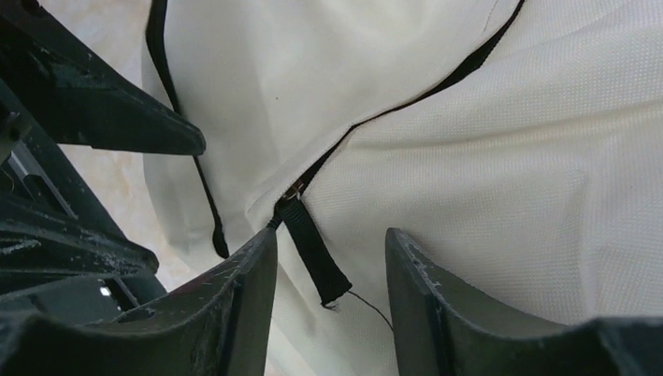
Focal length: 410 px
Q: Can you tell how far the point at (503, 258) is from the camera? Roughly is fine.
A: 13 centimeters.
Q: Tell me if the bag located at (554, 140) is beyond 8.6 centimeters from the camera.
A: yes
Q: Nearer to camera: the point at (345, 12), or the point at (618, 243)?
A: The nearer one is the point at (618, 243).
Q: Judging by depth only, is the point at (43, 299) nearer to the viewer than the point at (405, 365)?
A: no
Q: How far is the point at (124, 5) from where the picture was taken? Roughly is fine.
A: 38 centimeters from the camera.
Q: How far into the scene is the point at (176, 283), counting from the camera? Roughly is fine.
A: Close to 32 centimeters.
